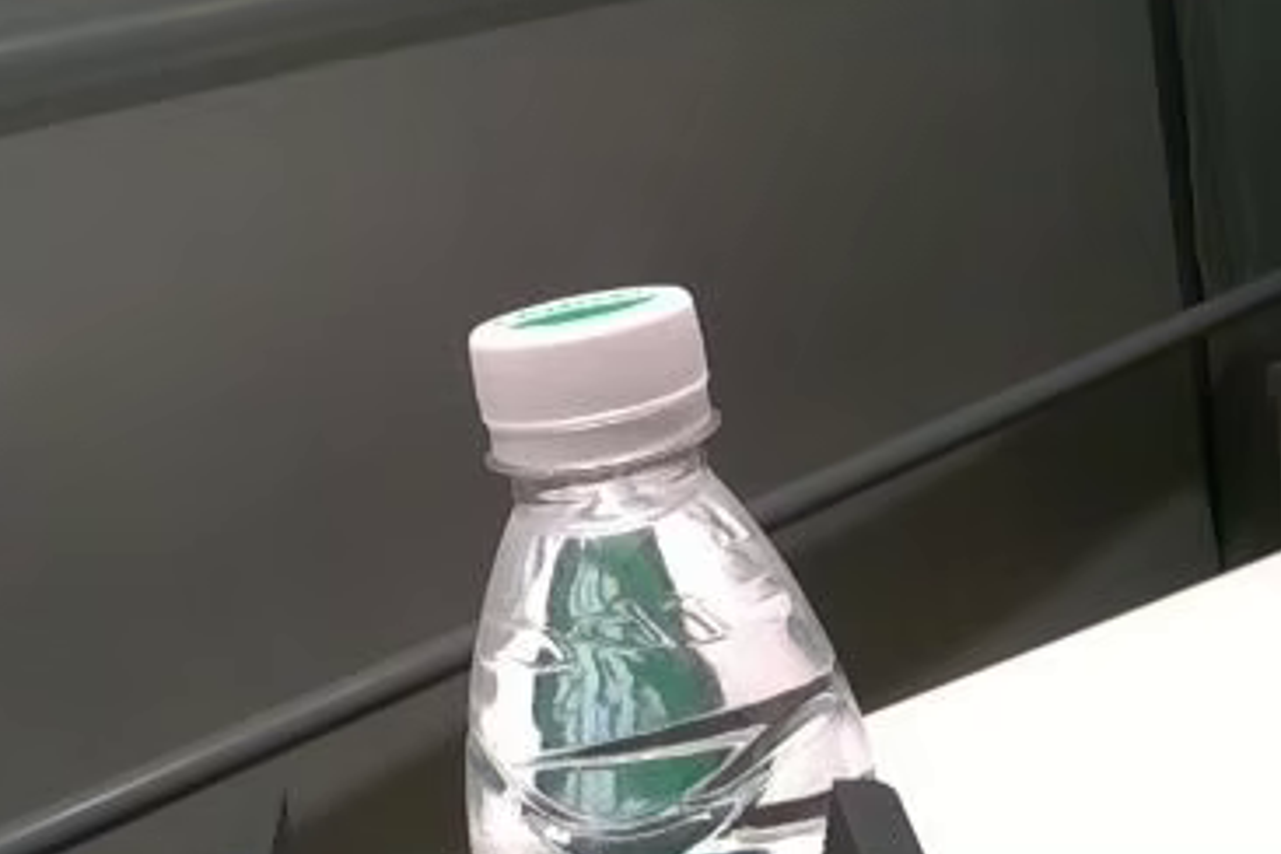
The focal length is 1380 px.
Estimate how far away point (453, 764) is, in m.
0.950
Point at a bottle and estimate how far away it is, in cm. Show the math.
Pixel: (663, 729)
Edges: (472, 727), (848, 696)
Apparent size = sqrt((848 - 472)^2 + (727 - 696)^2) = 377 px
Actual size ≈ 5.2 cm
Depth = focal length * actual size / apparent size = 1380 * 5.2 / 377 = 19.0 cm
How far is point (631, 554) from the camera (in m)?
0.181
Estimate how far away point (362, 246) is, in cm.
84.7
